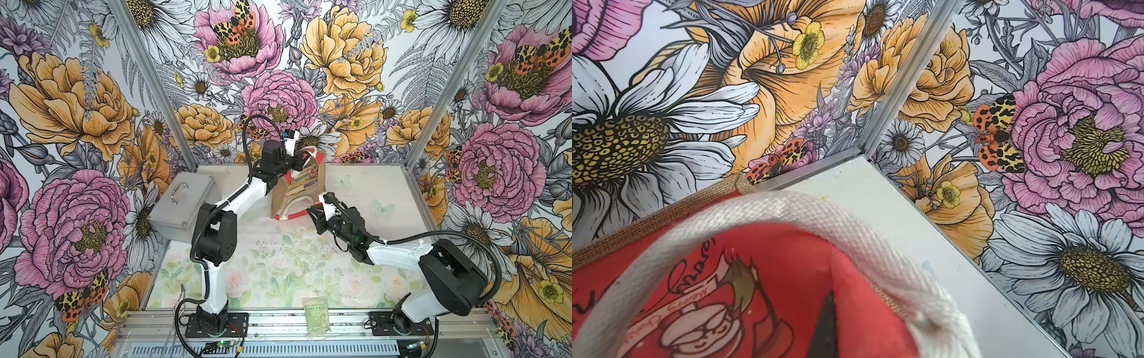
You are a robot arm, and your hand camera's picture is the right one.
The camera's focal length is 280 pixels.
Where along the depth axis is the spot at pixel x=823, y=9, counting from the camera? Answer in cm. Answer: The depth is 35.1 cm.
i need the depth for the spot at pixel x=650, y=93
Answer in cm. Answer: Its depth is about 25.6 cm.
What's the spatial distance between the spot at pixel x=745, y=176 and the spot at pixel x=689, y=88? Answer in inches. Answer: approx 8.3 in
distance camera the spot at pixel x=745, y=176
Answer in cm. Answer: 47.4 cm, roughly.
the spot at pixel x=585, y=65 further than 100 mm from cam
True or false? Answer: True.
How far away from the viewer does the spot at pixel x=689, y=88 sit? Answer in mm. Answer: 283 mm from the camera.
